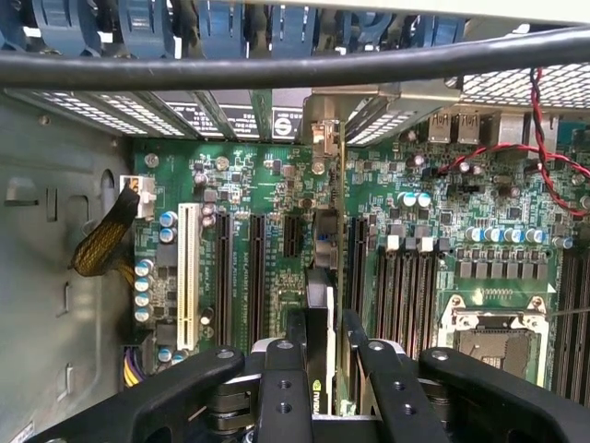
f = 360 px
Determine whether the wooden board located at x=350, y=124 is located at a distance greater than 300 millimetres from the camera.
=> No wooden board in this image
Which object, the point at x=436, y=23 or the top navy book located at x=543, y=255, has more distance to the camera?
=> Not visible
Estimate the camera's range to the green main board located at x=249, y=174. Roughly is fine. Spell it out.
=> Two hundred twenty-three millimetres
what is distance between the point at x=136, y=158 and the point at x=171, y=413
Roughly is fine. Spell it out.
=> One hundred seventy-one millimetres
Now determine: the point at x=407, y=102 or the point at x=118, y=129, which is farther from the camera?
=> The point at x=118, y=129
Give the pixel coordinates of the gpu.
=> x=321, y=294
